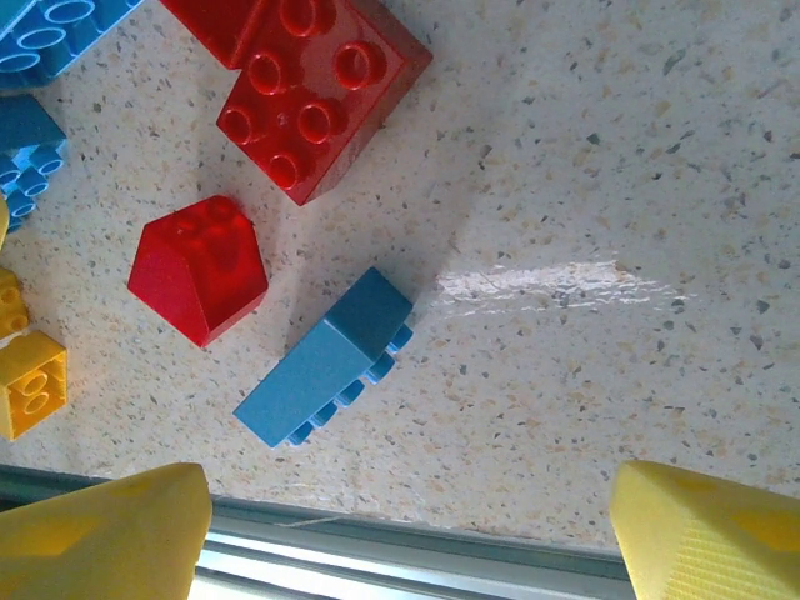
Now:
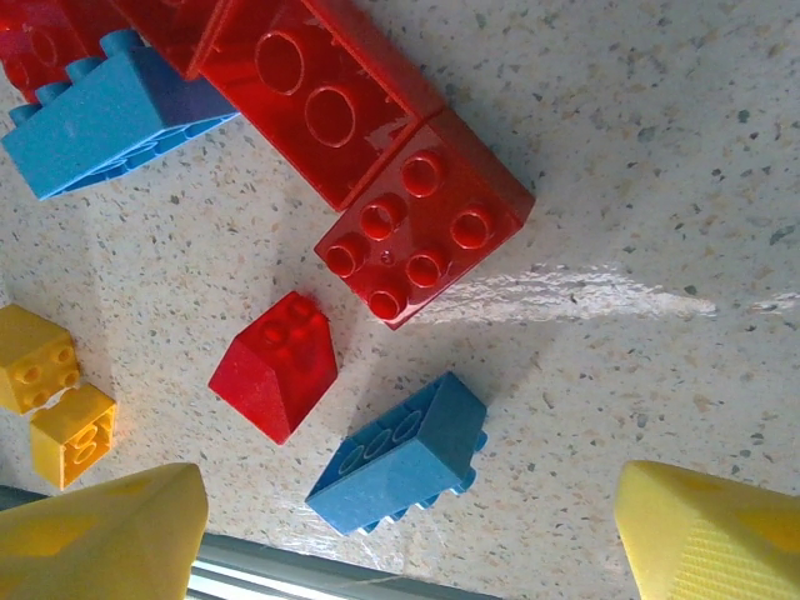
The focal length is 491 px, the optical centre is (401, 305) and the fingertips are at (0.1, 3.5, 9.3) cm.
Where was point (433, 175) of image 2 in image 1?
[309, 7]
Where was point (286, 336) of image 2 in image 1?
[201, 228]
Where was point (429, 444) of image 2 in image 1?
[337, 324]
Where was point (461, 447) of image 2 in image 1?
[376, 332]
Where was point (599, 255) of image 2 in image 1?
[500, 111]
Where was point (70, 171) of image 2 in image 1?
out of view
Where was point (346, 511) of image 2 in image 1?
[273, 419]
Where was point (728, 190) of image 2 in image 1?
[616, 17]
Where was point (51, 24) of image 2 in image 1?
out of view
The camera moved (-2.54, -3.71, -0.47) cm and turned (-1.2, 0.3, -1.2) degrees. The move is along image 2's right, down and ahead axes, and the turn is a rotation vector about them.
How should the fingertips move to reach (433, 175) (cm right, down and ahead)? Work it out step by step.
Match in image 1: (309, 7)
Lens distortion: small
With the camera's turn undone = (309, 7) rotated by (1.2, -0.3, 1.2) degrees = (312, -9)
Shift in y = -9 - 175 = -184 px
Pixels from centre = -9 - 305 = -314 px
Depth = (focal length · move down - pixels from centre · move ahead) / shift = (491 · (-3.71) - (-314) · (-0.47)) / (-184) = (-1821.61 - 147.58) / (-184) = -1969.19 / (-184) = 10.7 cm
Right of the camera = (x - centre x) · depth / focal length = (433 - 401) · 10.7 / 491 = 0.7 cm
Down from the camera = (y - centre y) · depth / focal length = (175 - 305) · 10.7 / 491 = -2.8 cm
From the fingertips = (right, down, depth) - fingertips = (0.7, -2.8, 10.7) - (0.1, 3.5, 9.3) = (0.6, -6.3, 1.4) cm
If I closed now, would that point be between the fingertips? no
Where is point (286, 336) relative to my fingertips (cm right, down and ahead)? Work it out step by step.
Match in image 1: (201, 228)
Lens distortion: small
With the camera's turn undone = (201, 228) rotated by (1.2, -0.3, 1.2) degrees = (199, 213)
Shift in y = 213 - 336 = -123 px
Pixels from centre = 213 - 305 = -92 px
Depth = (focal length · move down - pixels from centre · move ahead) / shift = (491 · (-3.71) - (-92) · (-0.47)) / (-123) = (-1821.61 - 43.24) / (-123) = -1864.85 / (-123) = 15.2 cm
Right of the camera = (x - centre x) · depth / focal length = (286 - 401) · 15.2 / 491 = -3.6 cm
Down from the camera = (y - centre y) · depth / focal length = (336 - 305) · 15.2 / 491 = 1.0 cm
From the fingertips = (right, down, depth) - fingertips = (-3.6, 1.0, 15.2) - (0.1, 3.5, 9.3) = (-3.7, -2.5, 5.9) cm
If I closed now, would that point be between the fingertips? no
